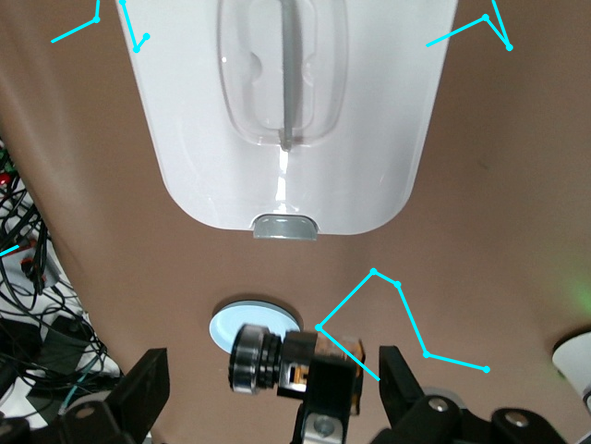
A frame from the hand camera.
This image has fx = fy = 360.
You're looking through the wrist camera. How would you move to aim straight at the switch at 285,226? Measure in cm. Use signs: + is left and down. [-0.1, -3.3]
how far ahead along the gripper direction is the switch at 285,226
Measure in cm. 20.1
